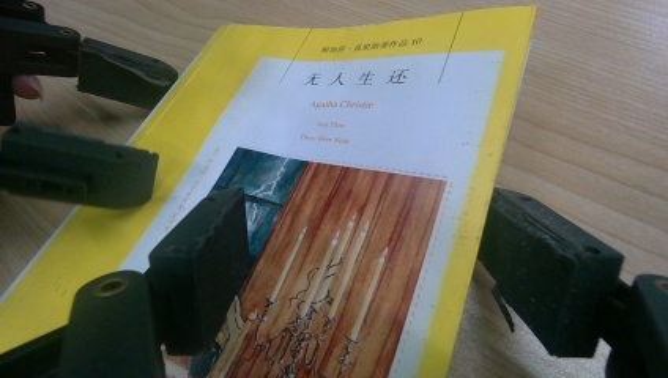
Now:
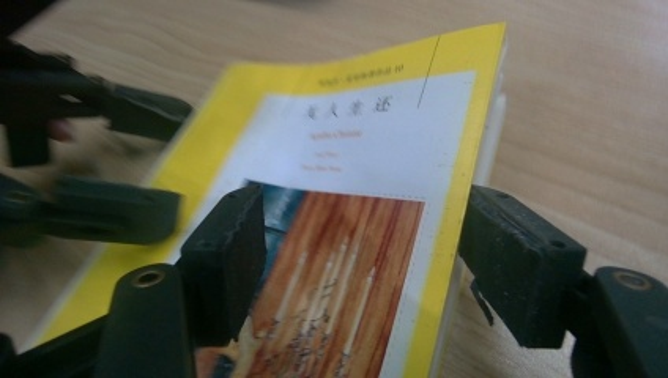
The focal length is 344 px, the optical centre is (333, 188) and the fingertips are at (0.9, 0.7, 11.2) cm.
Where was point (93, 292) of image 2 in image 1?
[56, 262]
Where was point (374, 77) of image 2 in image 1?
[387, 49]
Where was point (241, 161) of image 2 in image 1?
[233, 127]
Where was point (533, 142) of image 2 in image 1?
[548, 121]
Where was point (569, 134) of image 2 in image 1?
[587, 114]
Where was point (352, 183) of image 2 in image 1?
[361, 156]
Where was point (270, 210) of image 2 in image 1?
[264, 182]
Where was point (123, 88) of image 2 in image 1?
[95, 42]
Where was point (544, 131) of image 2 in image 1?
[560, 110]
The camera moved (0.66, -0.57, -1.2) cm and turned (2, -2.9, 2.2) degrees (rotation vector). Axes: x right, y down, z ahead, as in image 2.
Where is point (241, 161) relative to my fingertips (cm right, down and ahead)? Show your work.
In image 1: (233, 127)
Lens distortion: small
With the camera's turn undone = (233, 127) rotated by (-2, 2.9, -2.2) degrees = (250, 144)
Parallax in y = 144 - 161 = -17 px
Pixels from centre = 144 - 188 = -44 px
Depth = (focal length * move down - pixels from centre * move ahead) / parallax = (344 * (-0.57) - (-44) * (-1.2)) / (-17) = (-196.08 - 52.8) / (-17) = -248.88 / (-17) = 14.6 cm
Right of the camera = (x - centre x) * depth / focal length = (241 - 333) * 14.6 / 344 = -3.9 cm
Down from the camera = (y - centre y) * depth / focal length = (161 - 188) * 14.6 / 344 = -1.1 cm
From the fingertips = (right, down, depth) - fingertips = (-3.9, -1.1, 14.6) - (0.9, 0.7, 11.2) = (-4.8, -1.8, 3.4) cm
Would the fingertips close on that exact spot? no
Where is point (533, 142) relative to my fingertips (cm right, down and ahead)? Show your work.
In image 1: (548, 121)
Lens distortion: small
With the camera's turn undone = (548, 121) rotated by (-2, 2.9, -2.2) degrees = (569, 123)
Parallax in x = 569 - 533 = 36 px
Pixels from centre = 569 - 333 = 236 px
Depth = (focal length * move right - pixels from centre * move ahead) / parallax = (344 * 0.66 - 236 * (-1.2)) / 36 = (227.04 - (-283.2)) / 36 = 510.24 / 36 = 14.2 cm
Right of the camera = (x - centre x) * depth / focal length = (533 - 333) * 14.2 / 344 = 8.3 cm
Down from the camera = (y - centre y) * depth / focal length = (142 - 188) * 14.2 / 344 = -1.9 cm
From the fingertips = (right, down, depth) - fingertips = (8.3, -1.9, 14.2) - (0.9, 0.7, 11.2) = (7.4, -2.6, 3.0) cm
Would the fingertips close on that exact spot? no
